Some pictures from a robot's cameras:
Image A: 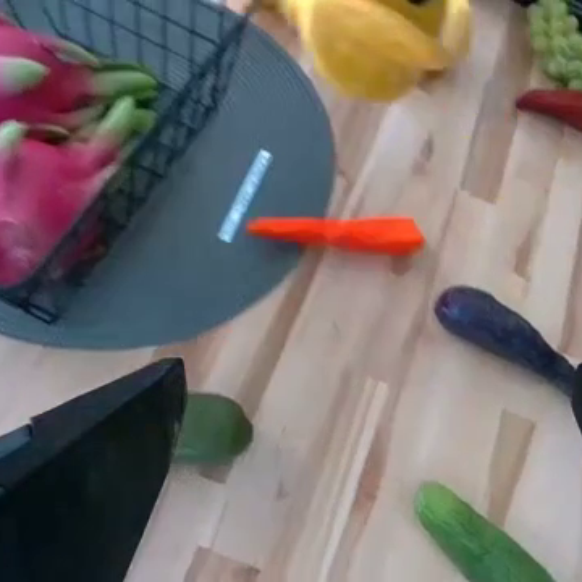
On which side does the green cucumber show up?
Right
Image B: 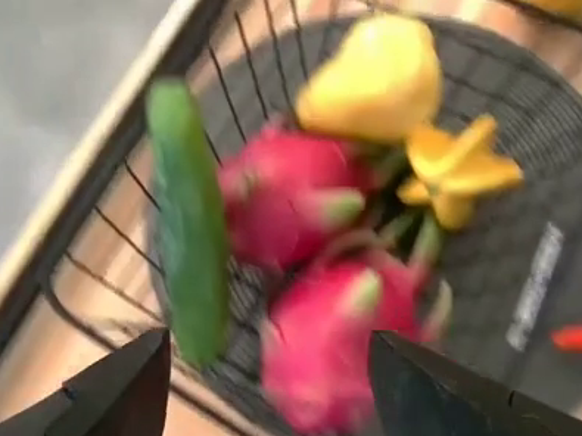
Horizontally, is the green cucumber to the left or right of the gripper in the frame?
Left
